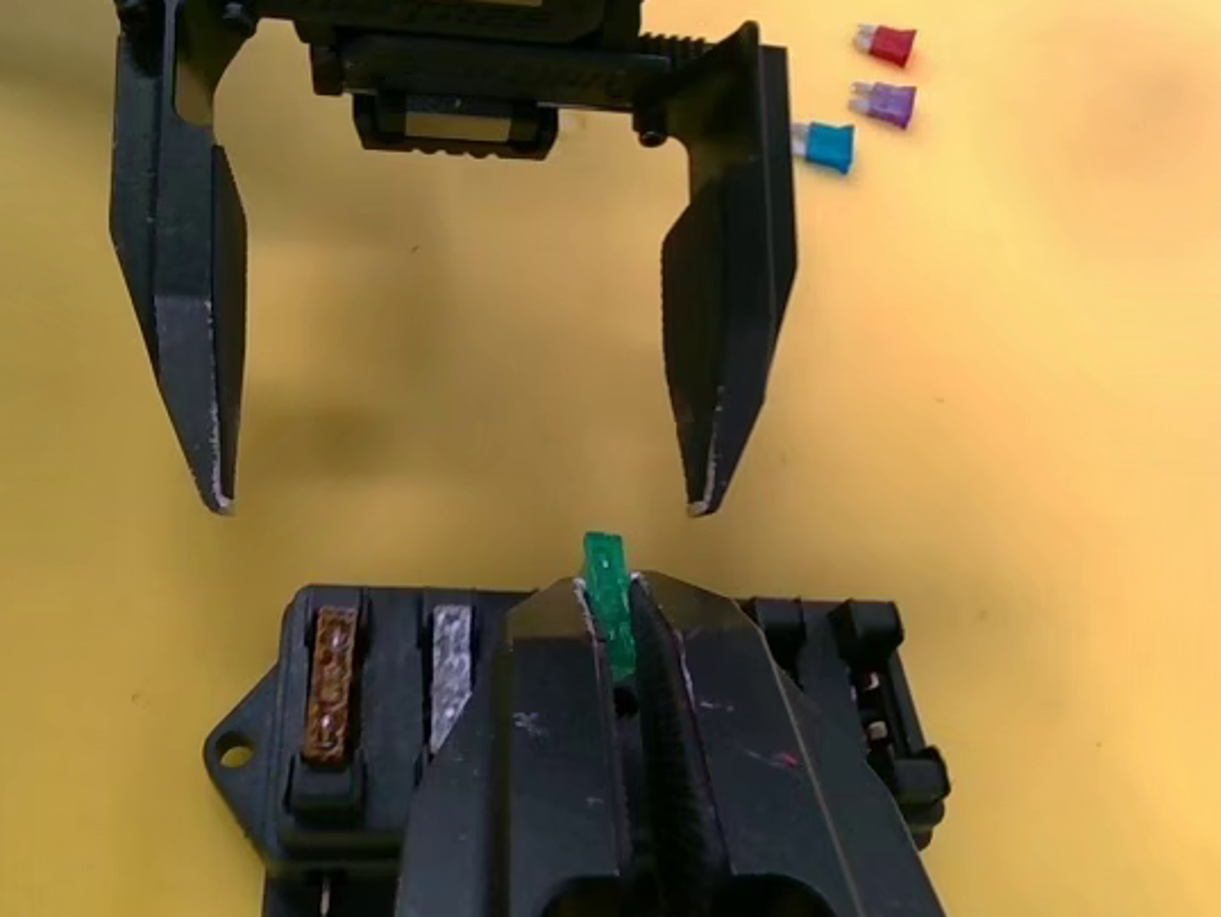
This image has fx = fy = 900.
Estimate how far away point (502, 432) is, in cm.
17.8
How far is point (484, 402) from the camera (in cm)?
18.1
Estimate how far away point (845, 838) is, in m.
0.061
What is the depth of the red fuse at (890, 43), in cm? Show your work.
True size ≈ 1.9 cm
Opposite edges: (856, 35), (911, 49)
Apparent size = √((911 - 856)² + (49 - 35)²) = 57 px
Depth = focal length × true size / apparent size = 900 × 1.9 / 57 = 30.0 cm
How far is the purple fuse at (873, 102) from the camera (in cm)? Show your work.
True size ≈ 1.9 cm
Opposite edges: (852, 99), (913, 108)
Apparent size = √((913 - 852)² + (108 - 99)²) = 62 px
Depth = focal length × true size / apparent size = 900 × 1.9 / 62 = 27.6 cm
